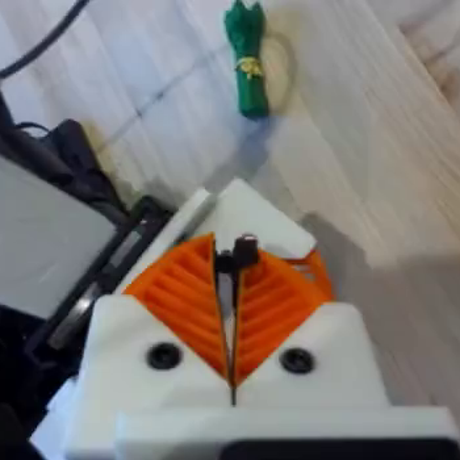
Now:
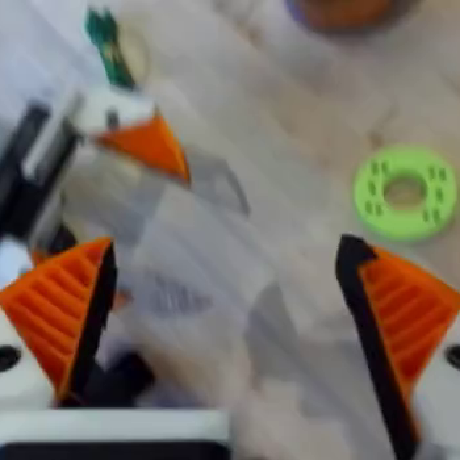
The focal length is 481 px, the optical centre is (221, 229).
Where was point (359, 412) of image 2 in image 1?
out of view
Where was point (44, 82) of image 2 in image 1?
[160, 80]
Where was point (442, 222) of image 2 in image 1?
out of view
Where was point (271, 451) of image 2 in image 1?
out of view
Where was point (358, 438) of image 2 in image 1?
out of view
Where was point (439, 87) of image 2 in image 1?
out of view
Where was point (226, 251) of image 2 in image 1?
hidden
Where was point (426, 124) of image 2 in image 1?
out of view
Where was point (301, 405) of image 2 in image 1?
out of view
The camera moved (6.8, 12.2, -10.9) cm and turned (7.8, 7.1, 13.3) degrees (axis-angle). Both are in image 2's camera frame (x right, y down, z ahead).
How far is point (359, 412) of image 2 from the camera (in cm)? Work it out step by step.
Match in image 1: out of view, so can't triangulate
Depth by eye: about 44.0 cm
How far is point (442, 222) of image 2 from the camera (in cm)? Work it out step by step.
Match in image 1: out of view, so can't triangulate
Depth by eye: about 41.9 cm
